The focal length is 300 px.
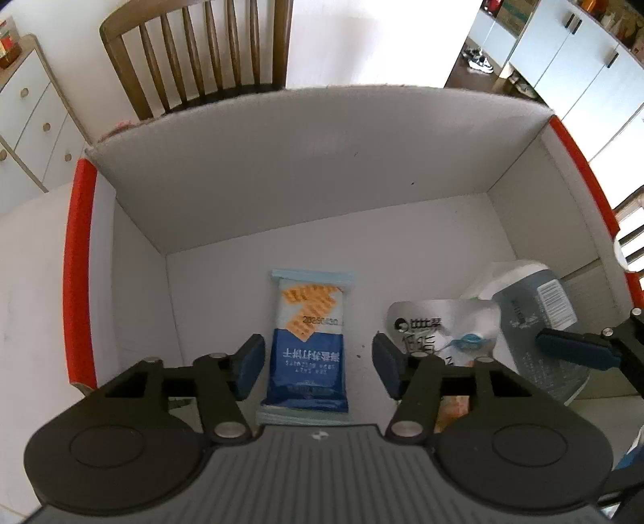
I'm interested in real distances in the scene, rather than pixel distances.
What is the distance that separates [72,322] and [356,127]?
14.1cm

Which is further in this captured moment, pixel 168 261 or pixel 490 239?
pixel 490 239

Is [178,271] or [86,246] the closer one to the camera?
[86,246]

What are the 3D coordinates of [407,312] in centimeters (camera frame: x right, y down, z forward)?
(5.3, 3.0, 17.6)

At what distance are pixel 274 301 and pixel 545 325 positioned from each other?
0.173m

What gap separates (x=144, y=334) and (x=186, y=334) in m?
0.051

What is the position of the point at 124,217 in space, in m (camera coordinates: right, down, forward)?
(-0.096, -0.022, 0.121)

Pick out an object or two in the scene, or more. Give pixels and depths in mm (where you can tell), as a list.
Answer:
- white drawer cabinet (24, 121)
- bag (531, 306): 150 mm
- blue soda-biscuit packet (308, 335): 161 mm
- open white cardboard box (282, 161): 137 mm
- pouch (435, 327): 164 mm
- wooden chair (201, 53): 572 mm

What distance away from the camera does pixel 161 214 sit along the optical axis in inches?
5.45

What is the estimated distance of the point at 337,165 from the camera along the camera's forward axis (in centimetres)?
15.3

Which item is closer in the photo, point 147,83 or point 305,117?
point 305,117

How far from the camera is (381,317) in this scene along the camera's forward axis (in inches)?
7.41

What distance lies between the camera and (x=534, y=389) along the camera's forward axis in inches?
2.48

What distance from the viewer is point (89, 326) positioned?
75mm

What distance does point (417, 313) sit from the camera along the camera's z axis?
172 mm

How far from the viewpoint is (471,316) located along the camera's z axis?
0.527ft

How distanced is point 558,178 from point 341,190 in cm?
15.7

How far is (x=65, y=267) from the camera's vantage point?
0.073 meters
